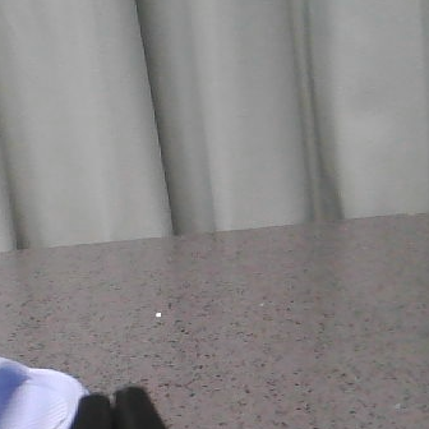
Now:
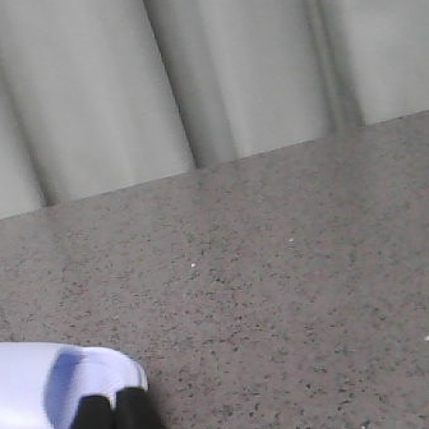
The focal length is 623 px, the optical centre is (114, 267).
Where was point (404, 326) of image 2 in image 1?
[371, 392]
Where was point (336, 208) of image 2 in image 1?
[310, 283]
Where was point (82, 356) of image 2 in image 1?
[26, 377]
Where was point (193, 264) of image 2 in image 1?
[158, 314]
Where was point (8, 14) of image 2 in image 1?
[13, 56]
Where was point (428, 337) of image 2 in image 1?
[396, 405]
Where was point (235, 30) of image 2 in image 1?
[230, 106]
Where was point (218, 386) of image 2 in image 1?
[169, 427]
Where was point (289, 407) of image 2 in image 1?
out of view
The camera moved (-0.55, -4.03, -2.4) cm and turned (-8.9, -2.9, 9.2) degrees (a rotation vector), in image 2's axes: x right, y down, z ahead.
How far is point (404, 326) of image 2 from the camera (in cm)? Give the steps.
Same point in image 1: (371, 392)
Lens distortion: small
Corrected for the turn = (371, 392) rotated by (8.9, 2.9, -9.2) degrees = (414, 250)
Shift in y = 250 - 326 = -76 px
Pixels from centre = 250 - 267 = -17 px
Depth = (focal length × move down - pixels from centre × move ahead) / shift = (623 × (-4.03) - (-17) × (-2.4)) / (-76) = (-2510.69 - 40.8) / (-76) = -2551.49 / (-76) = 33.6 cm
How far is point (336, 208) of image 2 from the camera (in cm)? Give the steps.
Same point in image 1: (310, 283)
Lens distortion: small
Corrected for the turn = (310, 283) rotated by (8.9, 2.9, -9.2) degrees = (340, 150)
Shift in y = 150 - 208 = -58 px
Pixels from centre = 150 - 267 = -117 px
Depth = (focal length × move down - pixels from centre × move ahead) / shift = (623 × (-4.03) - (-117) × (-2.4)) / (-58) = (-2510.69 - 280.8) / (-58) = -2791.49 / (-58) = 48.1 cm
